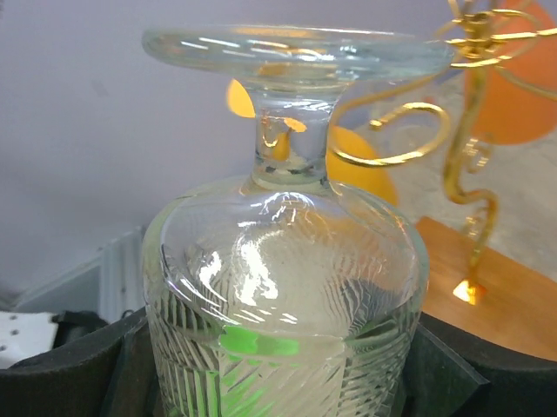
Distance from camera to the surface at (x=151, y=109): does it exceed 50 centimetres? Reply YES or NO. YES
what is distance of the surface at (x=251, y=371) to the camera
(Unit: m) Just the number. 0.069
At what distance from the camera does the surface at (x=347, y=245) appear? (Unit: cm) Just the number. 7.5
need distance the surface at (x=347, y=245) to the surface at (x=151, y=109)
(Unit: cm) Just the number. 57.8
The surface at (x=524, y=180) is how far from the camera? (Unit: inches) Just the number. 19.9
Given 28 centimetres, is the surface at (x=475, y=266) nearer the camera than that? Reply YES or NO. NO
